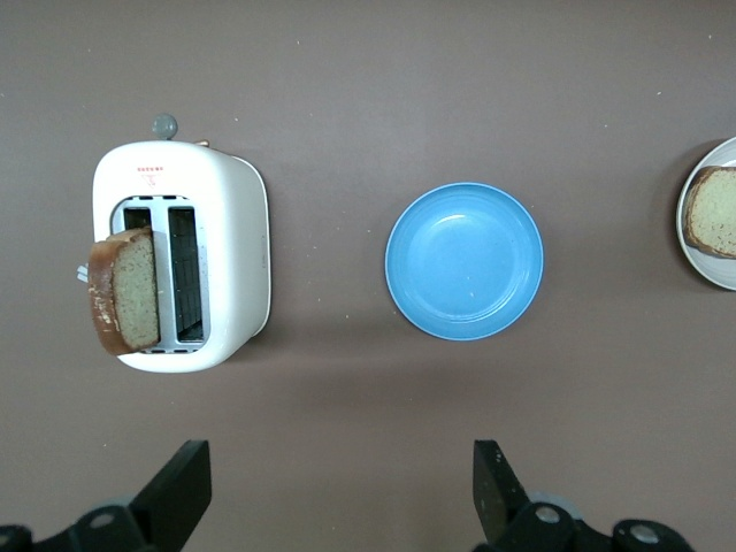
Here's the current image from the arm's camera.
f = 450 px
In the wrist camera image, pointing straight at the blue plate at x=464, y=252 requires the gripper to move up.
From the end effector fingertips to the toaster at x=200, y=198 it is 317 millimeters.
The horizontal offset in the image from the tool tip to the slice at x=121, y=276 is 197 millimeters to the left.
Measured sideways from the fingers, the position of the blue plate is 127 millimeters to the right.
The axial distance from the jaws to the slice at x=121, y=276 is 207 millimeters.
The approach-axis offset between the TCP and the blue plate is 414 millimeters.
